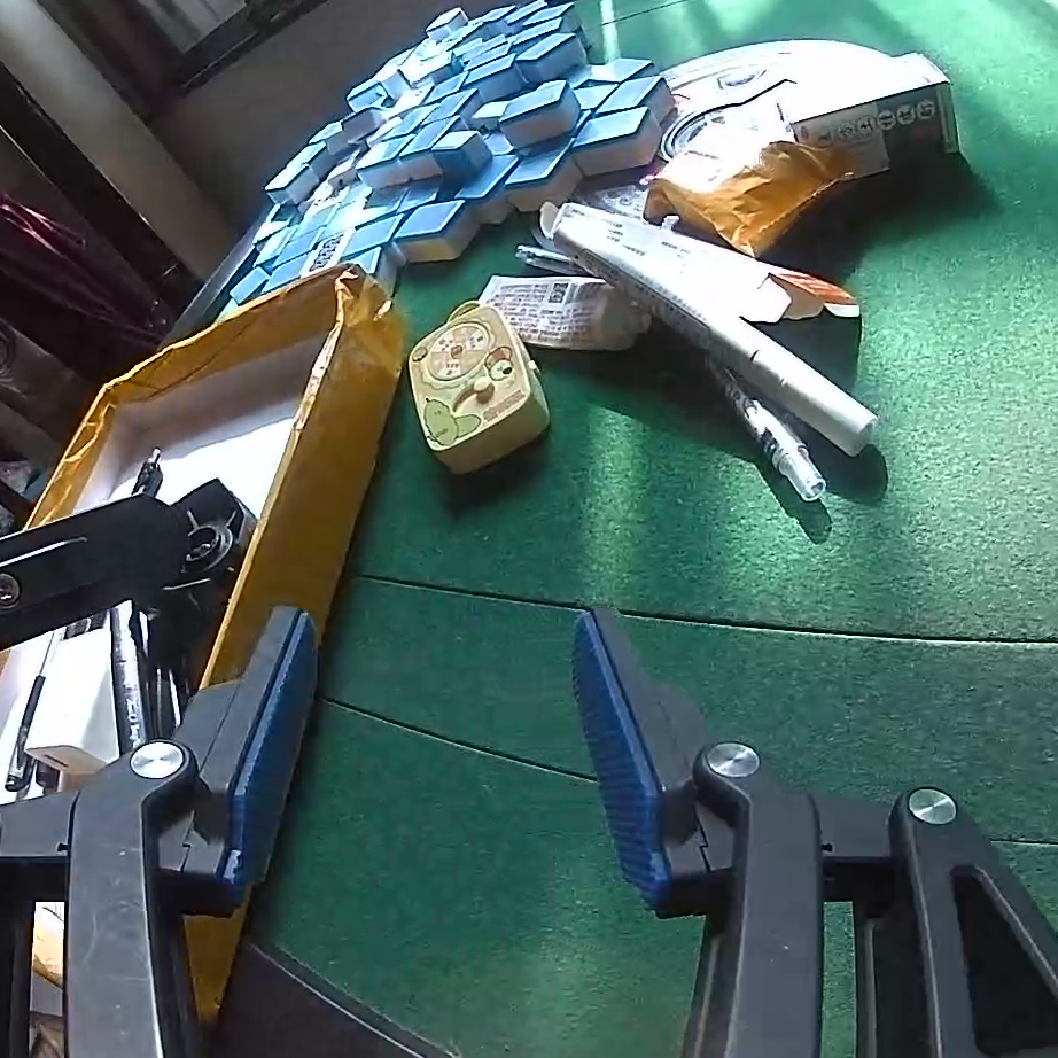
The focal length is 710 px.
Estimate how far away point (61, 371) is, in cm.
106.3
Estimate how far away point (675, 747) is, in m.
0.082
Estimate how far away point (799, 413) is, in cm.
18.9
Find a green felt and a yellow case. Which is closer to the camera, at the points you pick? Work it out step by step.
Green felt: at (995, 570), depth ≈ 13.5 cm
Yellow case: at (479, 399), depth ≈ 25.8 cm
Comparison: 13.5 < 25.8
Answer: green felt
